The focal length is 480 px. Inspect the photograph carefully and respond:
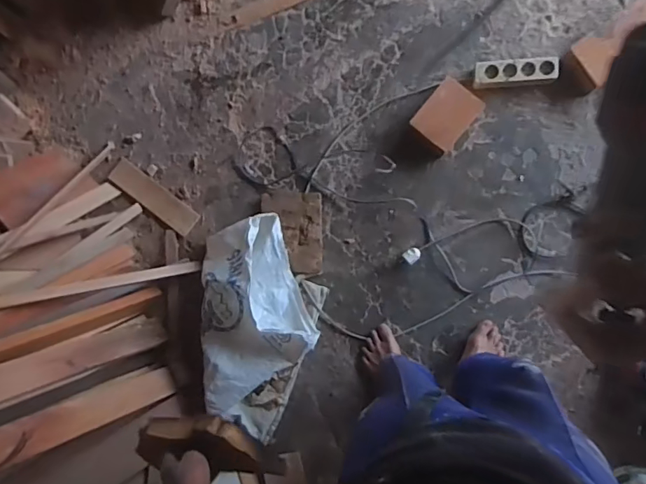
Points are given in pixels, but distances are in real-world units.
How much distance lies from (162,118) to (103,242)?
0.401m

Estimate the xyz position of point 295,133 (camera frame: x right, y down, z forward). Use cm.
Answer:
(-8.2, -30.2, 137.5)

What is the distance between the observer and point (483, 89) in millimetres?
1320

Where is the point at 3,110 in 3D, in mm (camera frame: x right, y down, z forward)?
(-937, -383, 1385)

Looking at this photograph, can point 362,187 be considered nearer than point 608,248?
No

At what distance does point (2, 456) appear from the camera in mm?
860

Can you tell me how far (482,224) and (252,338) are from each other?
686 millimetres

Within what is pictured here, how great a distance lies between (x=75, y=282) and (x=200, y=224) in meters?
0.375

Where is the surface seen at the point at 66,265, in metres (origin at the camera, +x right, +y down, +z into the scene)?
(-0.708, 0.065, 1.280)

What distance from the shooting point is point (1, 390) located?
98.6cm

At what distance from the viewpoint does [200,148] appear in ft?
4.636

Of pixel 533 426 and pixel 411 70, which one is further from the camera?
pixel 411 70

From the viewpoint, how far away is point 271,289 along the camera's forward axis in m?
1.292

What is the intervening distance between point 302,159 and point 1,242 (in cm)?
78.9

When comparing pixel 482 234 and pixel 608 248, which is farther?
pixel 482 234

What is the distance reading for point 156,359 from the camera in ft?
4.324

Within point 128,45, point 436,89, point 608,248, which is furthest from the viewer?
point 128,45

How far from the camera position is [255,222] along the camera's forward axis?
1263 mm

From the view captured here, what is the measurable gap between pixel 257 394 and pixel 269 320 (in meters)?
0.232

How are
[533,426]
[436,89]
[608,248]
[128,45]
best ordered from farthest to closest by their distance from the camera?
[128,45] > [436,89] > [533,426] > [608,248]

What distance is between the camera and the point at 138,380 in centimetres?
122.8

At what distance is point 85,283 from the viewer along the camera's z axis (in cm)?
127.2

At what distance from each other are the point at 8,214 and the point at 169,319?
51.8cm
